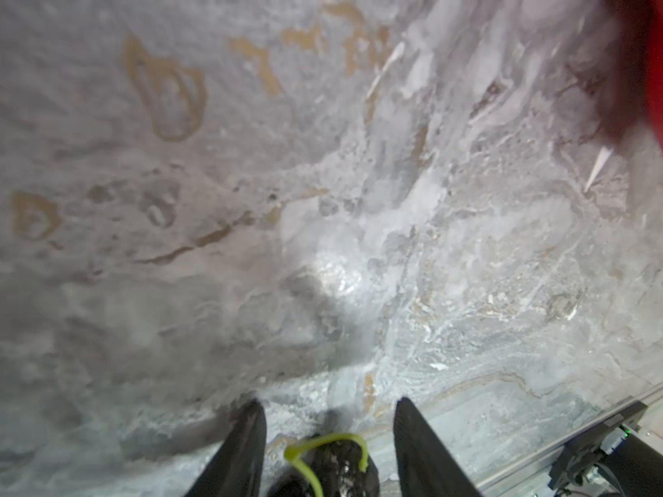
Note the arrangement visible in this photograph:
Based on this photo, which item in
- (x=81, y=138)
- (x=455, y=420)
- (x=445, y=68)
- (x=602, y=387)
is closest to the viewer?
(x=81, y=138)

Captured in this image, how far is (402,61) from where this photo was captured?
72 mm

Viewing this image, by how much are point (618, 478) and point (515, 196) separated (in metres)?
0.425

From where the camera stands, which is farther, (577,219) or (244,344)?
(577,219)

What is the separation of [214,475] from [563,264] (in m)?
0.177

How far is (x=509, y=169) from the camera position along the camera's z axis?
4.08 inches

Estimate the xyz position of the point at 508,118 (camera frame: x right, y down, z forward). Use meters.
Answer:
(0.059, -0.040, 0.095)

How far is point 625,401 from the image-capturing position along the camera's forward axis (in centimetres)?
34.7

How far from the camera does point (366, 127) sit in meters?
0.074

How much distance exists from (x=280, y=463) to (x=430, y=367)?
0.075m

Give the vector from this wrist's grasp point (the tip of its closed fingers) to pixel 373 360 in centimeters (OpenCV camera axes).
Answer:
(1.8, -1.1, 1.7)

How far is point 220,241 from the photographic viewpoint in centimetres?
6.9

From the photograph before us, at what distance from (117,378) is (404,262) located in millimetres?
89

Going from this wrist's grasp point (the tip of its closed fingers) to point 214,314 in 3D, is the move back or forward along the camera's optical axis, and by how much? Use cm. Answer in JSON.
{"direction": "back", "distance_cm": 1.8}

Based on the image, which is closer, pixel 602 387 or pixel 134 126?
pixel 134 126

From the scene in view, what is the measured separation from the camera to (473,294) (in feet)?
0.403

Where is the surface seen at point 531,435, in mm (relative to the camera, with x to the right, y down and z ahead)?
(171, 149, 235)

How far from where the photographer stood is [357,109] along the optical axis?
7.2 centimetres

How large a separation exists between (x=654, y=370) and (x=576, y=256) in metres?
0.364

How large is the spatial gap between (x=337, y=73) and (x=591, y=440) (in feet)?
1.475

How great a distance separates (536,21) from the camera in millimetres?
85

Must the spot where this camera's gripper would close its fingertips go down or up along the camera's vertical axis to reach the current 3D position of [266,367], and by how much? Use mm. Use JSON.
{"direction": "up", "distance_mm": 18}

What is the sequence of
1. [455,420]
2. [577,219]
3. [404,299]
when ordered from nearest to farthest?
[404,299] → [577,219] → [455,420]

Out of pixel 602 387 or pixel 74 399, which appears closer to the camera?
pixel 74 399

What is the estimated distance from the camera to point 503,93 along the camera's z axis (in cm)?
9.0

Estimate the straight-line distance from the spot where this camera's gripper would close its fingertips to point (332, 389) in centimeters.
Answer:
1.4

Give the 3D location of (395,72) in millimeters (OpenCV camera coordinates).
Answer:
(16, -42, 73)
